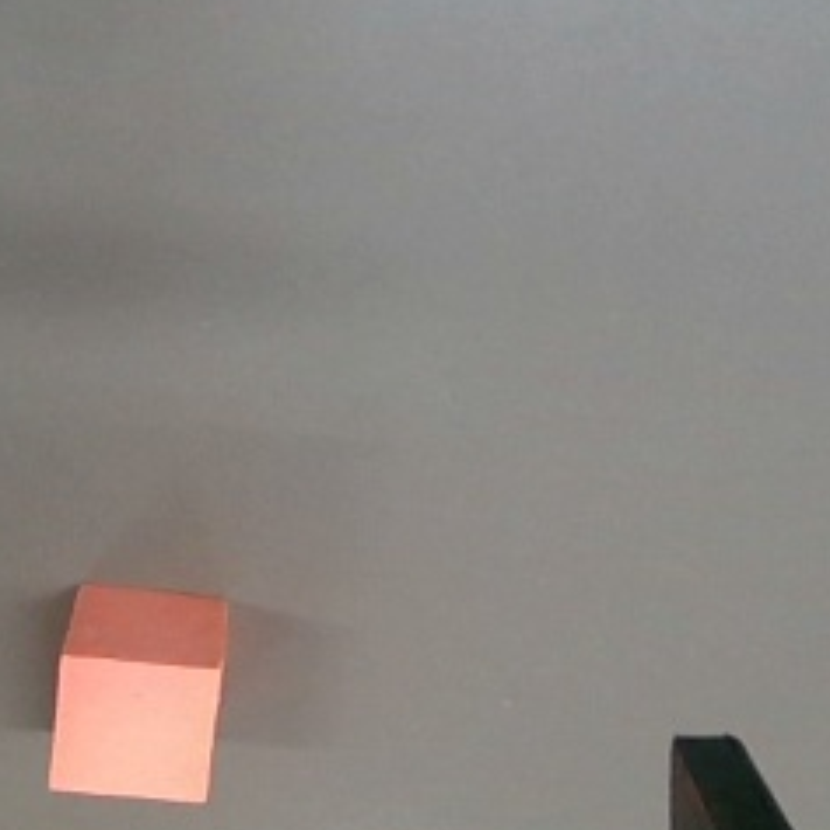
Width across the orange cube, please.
around 6 cm
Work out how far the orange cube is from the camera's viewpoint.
around 52 cm
